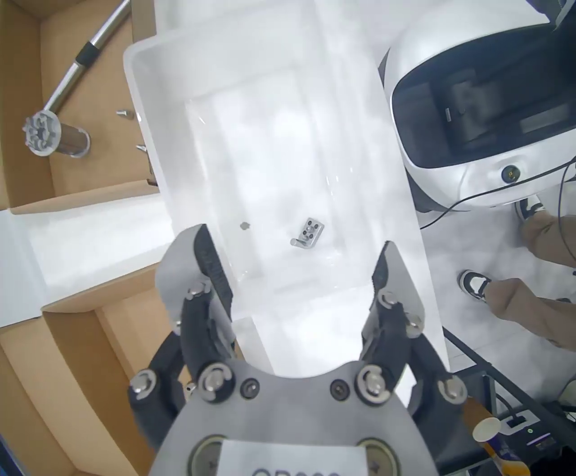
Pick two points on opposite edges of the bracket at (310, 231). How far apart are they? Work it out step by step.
Actual span ~ 4.6 cm
Endpoints: (298, 247), (319, 222)
Span in pixels = sqrt((319 - 298)**2 + (247 - 222)**2) = 33 px
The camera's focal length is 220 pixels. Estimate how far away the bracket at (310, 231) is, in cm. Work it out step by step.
Depth = focal length * actual span / span in pixels = 220 * 4.6 / 33 = 30.7 cm
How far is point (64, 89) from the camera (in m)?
0.27
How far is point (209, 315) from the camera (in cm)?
8.5
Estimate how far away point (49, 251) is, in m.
0.31
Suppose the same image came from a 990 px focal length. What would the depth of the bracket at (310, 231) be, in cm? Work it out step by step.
Depth = focal length * actual span / span in pixels = 990 * 4.6 / 33 = 138.0 cm
